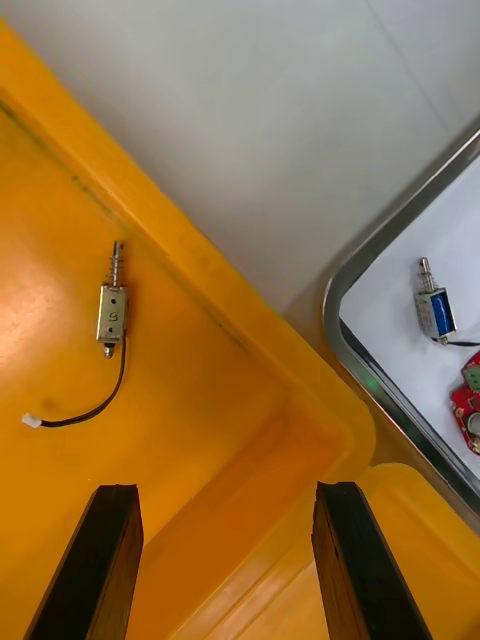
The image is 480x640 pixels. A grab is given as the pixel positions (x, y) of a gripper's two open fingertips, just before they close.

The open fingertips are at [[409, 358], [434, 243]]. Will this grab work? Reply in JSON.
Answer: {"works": false, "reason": "slips"}

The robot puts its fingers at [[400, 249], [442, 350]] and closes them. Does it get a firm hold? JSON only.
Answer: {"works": true}

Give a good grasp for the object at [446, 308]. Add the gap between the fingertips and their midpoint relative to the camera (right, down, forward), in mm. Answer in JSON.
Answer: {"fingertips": [[403, 304], [451, 288]], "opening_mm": 38, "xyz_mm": [131, -9, 259]}

